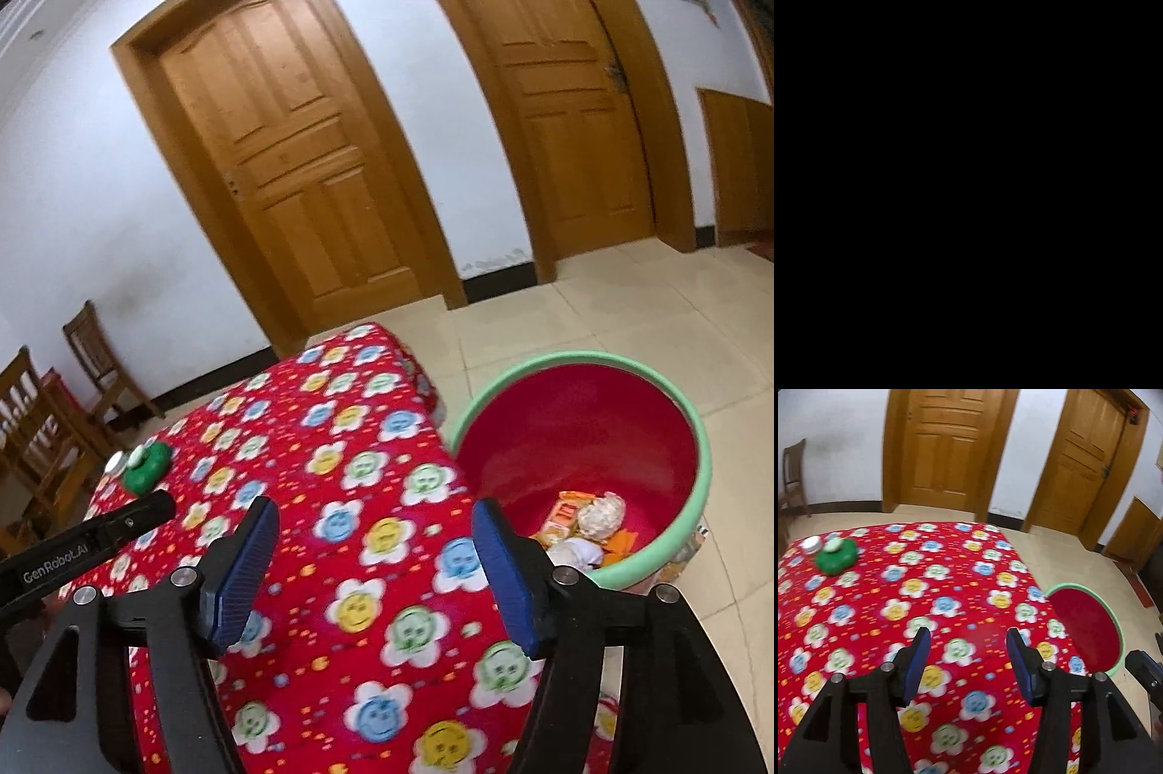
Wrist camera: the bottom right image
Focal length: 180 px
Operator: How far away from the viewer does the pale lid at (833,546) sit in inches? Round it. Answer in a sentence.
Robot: It's roughly 10 inches from the lens.
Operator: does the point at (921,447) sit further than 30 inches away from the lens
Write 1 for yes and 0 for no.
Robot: 1
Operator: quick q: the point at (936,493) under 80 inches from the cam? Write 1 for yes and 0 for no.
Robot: 1
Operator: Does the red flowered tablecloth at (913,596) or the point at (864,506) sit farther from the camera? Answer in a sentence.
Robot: The point at (864,506) sits farther back.
